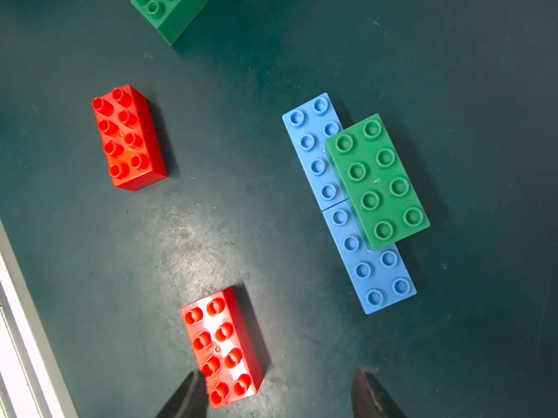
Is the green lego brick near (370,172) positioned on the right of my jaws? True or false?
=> True.
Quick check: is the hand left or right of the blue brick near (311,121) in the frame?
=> left
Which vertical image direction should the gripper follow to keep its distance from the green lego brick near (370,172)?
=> down
